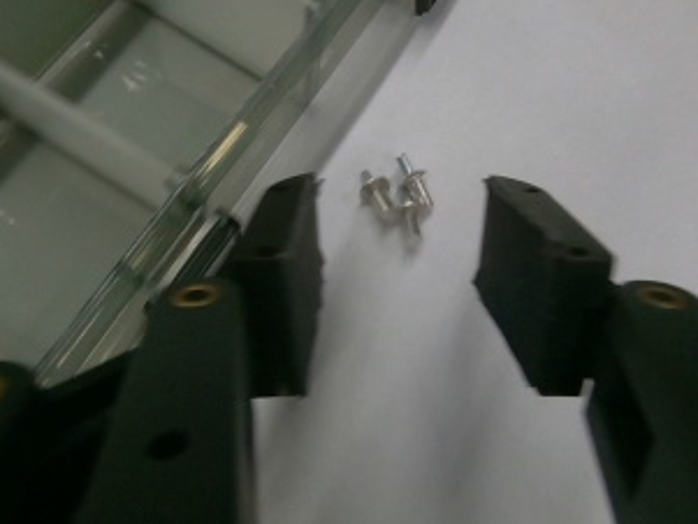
Q: Between the spot at pixel (425, 42) and the spot at pixel (620, 501), what's the distance in cm? A rough figure will do. Leave out the unit.
A: 14
Q: Find the real distance, not the image one, between the spot at pixel (685, 128) and the spot at pixel (467, 144). [cm] A rough figure will do. Leave out the unit.
A: 8
Q: In the actual world, the spot at pixel (193, 119) is how far from the spot at pixel (265, 28) in cm? A rough figure will do. Leave out the unit.
A: 3
Q: Tell me the distance from the camera to the spot at pixel (453, 381). [cm] A rough figure will do. Leave out the unit.
A: 14
Q: Given 9 cm, is the spot at pixel (265, 28) nearer the camera than that?
A: no
Q: I want to know how far the spot at pixel (685, 128) is from the camera. [cm] A rough figure will do. Leave out the unit.
A: 17
